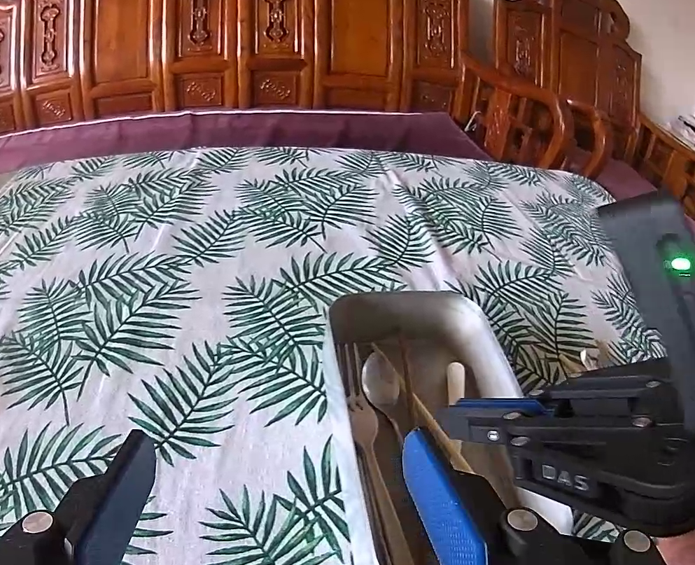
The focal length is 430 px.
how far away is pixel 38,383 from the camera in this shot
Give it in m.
roughly 0.269 m
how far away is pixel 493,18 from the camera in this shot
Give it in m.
roughly 1.196 m
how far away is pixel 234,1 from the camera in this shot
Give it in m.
roughly 1.038 m
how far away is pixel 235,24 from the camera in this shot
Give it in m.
roughly 1.070 m
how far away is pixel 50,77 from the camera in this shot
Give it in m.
roughly 0.997 m
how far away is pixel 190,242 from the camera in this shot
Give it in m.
roughly 0.434 m
